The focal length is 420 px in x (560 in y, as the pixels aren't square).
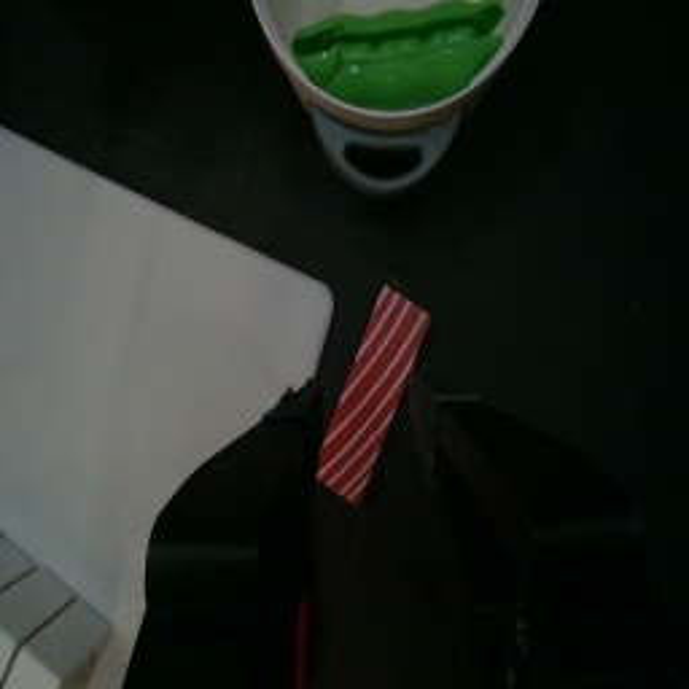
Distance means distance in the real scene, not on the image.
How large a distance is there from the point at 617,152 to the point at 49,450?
30.4 cm

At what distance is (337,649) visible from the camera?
201 mm

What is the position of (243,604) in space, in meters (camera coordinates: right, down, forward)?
(-0.017, 0.033, 0.070)

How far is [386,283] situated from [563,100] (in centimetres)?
10.6

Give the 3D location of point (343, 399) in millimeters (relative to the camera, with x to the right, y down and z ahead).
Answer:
(-2, 20, 202)

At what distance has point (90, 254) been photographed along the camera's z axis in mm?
220

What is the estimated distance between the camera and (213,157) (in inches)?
8.49

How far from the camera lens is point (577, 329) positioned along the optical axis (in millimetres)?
195

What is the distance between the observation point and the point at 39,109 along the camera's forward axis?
22.7cm

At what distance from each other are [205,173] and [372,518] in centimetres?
15.4

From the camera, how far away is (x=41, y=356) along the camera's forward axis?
222mm

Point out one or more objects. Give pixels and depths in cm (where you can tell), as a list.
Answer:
- red-and-white striped strip (372, 396): 20.0 cm
- peas (399, 63)
- white cutting board (122, 310): 21.7 cm

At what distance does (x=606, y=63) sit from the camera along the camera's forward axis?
19.7 cm

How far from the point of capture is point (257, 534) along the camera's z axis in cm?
7.1

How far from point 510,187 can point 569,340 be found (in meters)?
0.061
